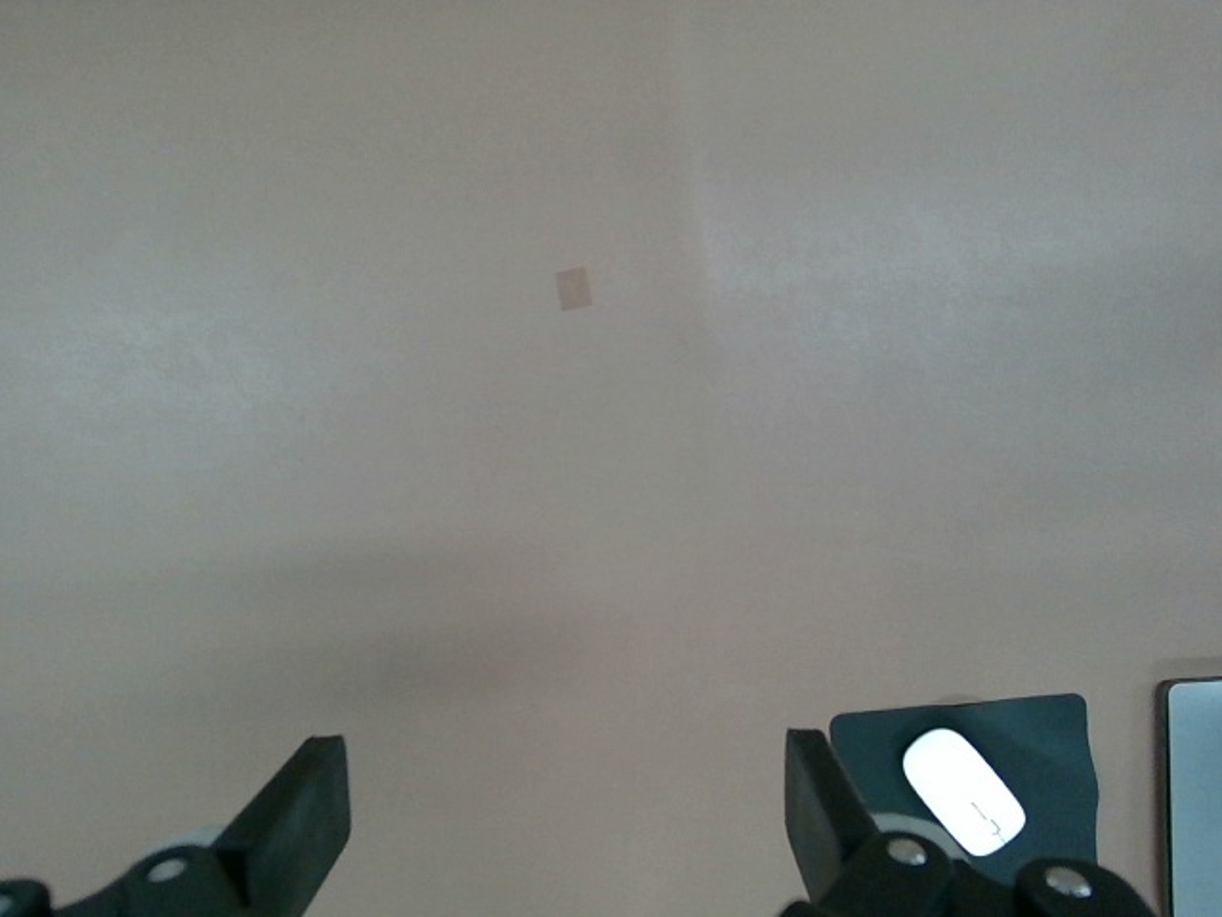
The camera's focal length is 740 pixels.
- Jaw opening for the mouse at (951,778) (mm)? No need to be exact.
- 56 mm
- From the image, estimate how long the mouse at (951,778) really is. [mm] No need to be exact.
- 109 mm
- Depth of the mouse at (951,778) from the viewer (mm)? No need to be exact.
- 579 mm
